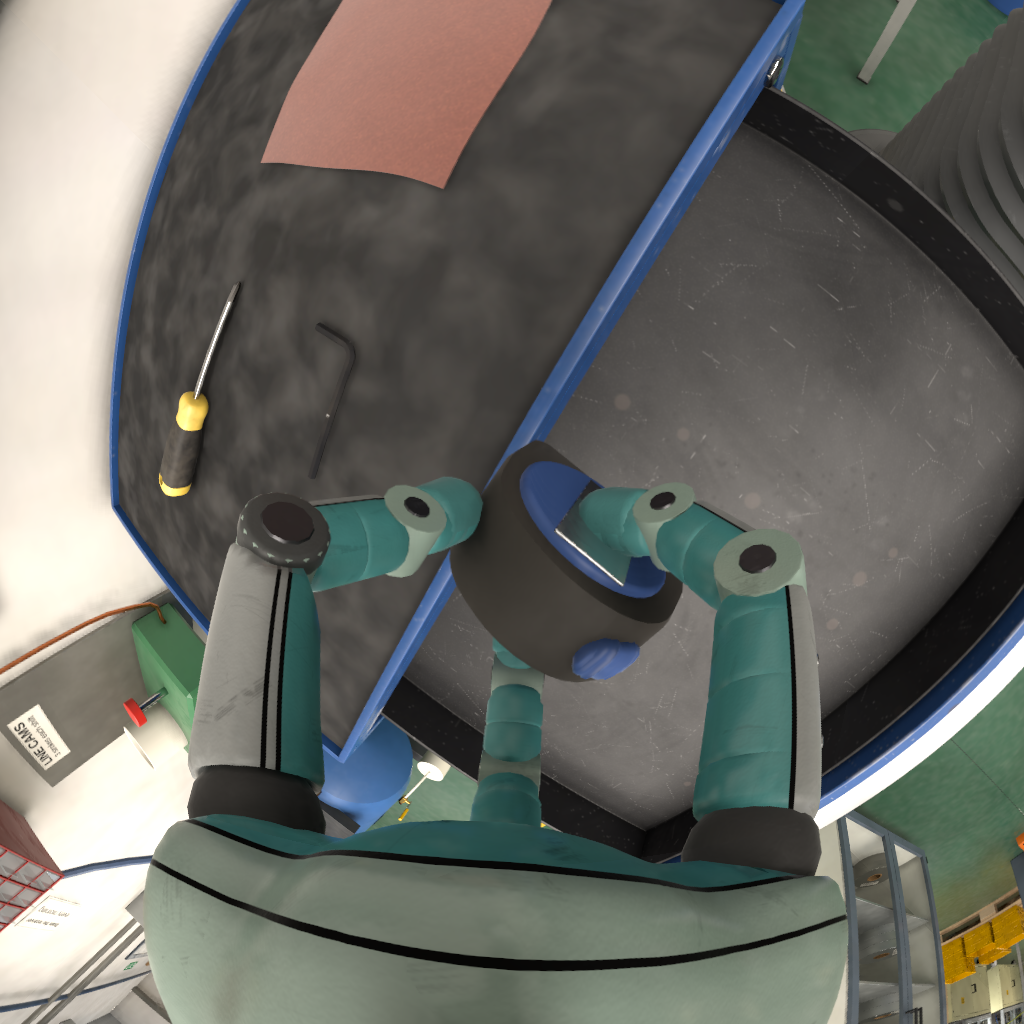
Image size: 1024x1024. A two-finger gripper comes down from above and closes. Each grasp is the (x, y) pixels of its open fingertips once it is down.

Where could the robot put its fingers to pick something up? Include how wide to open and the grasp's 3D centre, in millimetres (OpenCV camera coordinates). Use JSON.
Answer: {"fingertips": [[192, 380], [216, 409]], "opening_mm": 43, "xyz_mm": [-246, -94, 294]}

